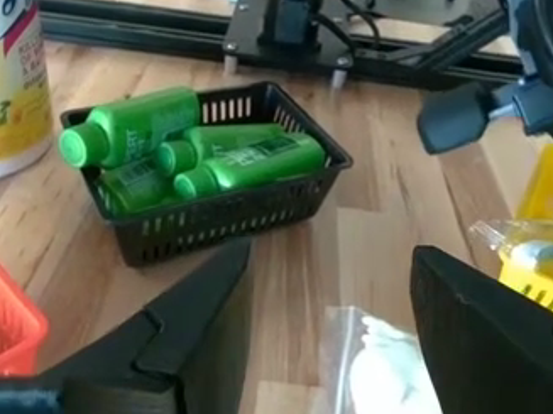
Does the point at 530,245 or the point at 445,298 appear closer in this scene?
the point at 445,298

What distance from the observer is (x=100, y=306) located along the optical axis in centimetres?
30.2

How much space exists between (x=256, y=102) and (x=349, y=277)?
0.15 metres

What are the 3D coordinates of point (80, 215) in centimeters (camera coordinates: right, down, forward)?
(-12.6, 0.5, 35.4)

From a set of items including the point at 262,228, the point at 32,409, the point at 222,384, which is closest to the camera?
the point at 32,409

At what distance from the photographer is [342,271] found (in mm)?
343

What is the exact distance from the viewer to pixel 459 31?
519mm

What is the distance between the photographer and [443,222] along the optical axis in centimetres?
39.1

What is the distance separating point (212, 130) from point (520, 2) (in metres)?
0.19

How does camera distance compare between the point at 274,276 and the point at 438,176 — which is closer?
the point at 274,276

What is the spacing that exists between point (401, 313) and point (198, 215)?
13.1 cm

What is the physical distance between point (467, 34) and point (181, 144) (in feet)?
1.07

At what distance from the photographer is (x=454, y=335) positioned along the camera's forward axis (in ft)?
0.28

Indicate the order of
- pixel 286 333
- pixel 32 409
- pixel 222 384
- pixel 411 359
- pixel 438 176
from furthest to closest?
pixel 438 176
pixel 286 333
pixel 411 359
pixel 222 384
pixel 32 409

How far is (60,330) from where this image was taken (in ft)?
0.95

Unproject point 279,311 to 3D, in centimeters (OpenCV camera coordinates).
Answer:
(0.2, 5.9, 31.4)

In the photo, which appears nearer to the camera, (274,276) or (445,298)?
(445,298)

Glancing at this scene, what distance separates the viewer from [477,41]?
51.4 centimetres

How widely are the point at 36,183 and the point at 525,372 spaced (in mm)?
364

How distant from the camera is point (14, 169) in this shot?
371mm

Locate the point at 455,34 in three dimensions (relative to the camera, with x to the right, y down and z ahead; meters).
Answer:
(0.174, -0.167, 0.520)

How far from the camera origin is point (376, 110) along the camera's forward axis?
0.51 metres

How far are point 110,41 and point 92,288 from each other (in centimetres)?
31.4
